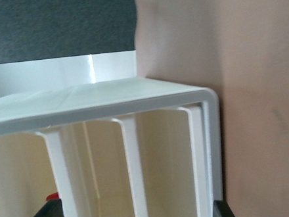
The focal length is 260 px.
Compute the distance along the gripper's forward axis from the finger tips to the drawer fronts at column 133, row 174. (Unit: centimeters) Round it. 8 cm
